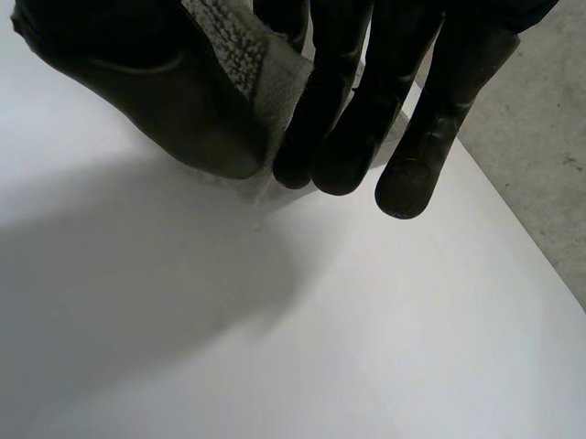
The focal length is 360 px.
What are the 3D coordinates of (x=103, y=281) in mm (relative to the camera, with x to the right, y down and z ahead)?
(-64, 22, 123)

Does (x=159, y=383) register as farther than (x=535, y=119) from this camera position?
No

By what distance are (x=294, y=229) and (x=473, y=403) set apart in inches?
6.65

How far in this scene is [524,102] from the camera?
1.826ft

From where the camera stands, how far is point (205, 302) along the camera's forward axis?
0.14 metres

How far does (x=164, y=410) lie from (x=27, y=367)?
0.137ft

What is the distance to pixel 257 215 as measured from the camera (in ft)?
0.62

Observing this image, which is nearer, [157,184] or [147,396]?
[147,396]

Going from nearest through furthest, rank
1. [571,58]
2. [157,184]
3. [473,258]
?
1. [157,184]
2. [473,258]
3. [571,58]

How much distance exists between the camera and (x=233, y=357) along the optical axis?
5.52 inches

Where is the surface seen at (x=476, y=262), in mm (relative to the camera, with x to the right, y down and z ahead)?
(189, 47, 363)

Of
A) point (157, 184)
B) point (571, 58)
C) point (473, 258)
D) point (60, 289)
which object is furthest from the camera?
point (571, 58)

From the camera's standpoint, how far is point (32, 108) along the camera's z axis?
0.14 meters

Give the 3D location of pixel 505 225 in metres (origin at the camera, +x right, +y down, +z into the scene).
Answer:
(0.316, 0.013, 0.523)

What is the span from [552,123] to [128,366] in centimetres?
65.0

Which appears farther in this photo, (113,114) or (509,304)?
(509,304)

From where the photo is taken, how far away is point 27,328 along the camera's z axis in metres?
0.10

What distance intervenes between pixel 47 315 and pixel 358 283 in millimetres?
158

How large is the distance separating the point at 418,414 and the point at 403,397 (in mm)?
13

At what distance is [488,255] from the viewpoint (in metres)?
0.40

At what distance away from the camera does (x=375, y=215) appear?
0.28 metres

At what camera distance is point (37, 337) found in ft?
0.34

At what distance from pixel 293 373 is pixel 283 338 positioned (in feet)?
0.05
